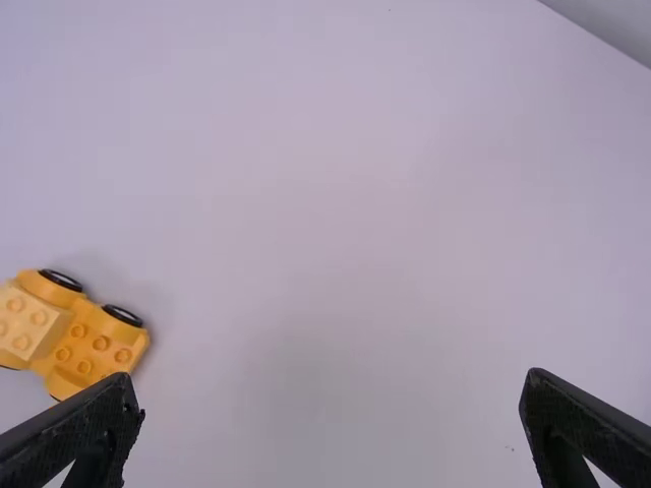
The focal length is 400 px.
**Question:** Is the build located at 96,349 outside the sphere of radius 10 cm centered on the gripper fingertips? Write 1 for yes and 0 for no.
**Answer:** 1

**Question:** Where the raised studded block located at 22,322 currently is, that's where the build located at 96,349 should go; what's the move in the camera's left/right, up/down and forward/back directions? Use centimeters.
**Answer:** Left: 3.5 cm, then up: 1.9 cm, then back: 1.4 cm

